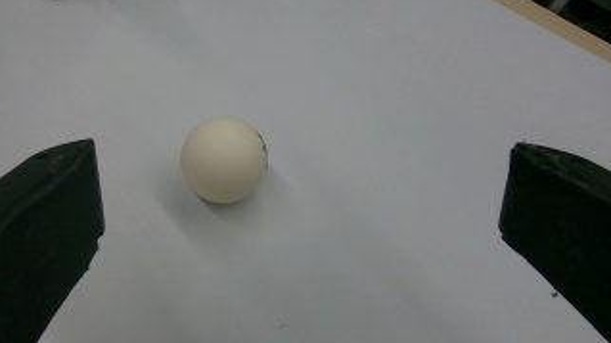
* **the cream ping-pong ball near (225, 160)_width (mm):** 38
